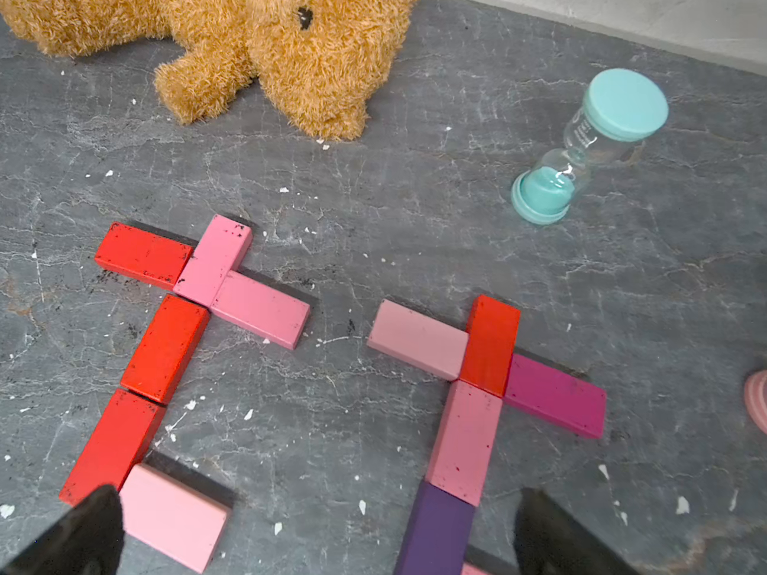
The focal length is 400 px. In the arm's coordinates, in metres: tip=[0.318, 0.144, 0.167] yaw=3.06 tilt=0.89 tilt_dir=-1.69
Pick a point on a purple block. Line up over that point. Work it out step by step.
Purple block: at (430, 562)
Spot straight below the gripper: (315, 486)
Error right in the picture ~ 0.062 m
Error up in the picture ~ -0.034 m
Picture right, in the arm's axes = (cos(yaw), sin(yaw)) = (cos(3.06), sin(3.06)) = (-0.997, 0.082)
Picture up, in the arm's axes = (-sin(yaw), cos(yaw)) = (-0.082, -0.997)
Move = error right * picture right + error up * picture up = 0.062 * (-0.997, 0.082) + (-0.034) * (-0.082, -0.997) = (-0.059, 0.039) m
Goal = tip + move = (0.318, 0.144) + (-0.059, 0.039) = (0.259, 0.183) m
Distance to move = sqrt((-0.059)**2 + 0.039**2) = 0.071 m
Lined up already (within 0.02 m)? 0.071 >= 0.02, so no
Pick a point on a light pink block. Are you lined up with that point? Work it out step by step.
Light pink block: at (174, 518)
Spot straight below the gripper: (315, 486)
Error right in the picture ~ -0.077 m
Error up in the picture ~ -0.015 m
Picture right, in the arm's axes = (cos(yaw), sin(yaw)) = (cos(3.06), sin(3.06)) = (-0.997, 0.082)
Picture up, in the arm's axes = (-sin(yaw), cos(yaw)) = (-0.082, -0.997)
Move = error right * picture right + error up * picture up = -0.077 * (-0.997, 0.082) + (-0.015) * (-0.082, -0.997) = (0.078, 0.009) m
Goal = tip + move = (0.318, 0.144) + (0.078, 0.009) = (0.396, 0.153) m
Distance to move = sqrt(0.078**2 + 0.009**2) = 0.079 m
Lined up (within 0.02 m)? 0.079 >= 0.02, so no
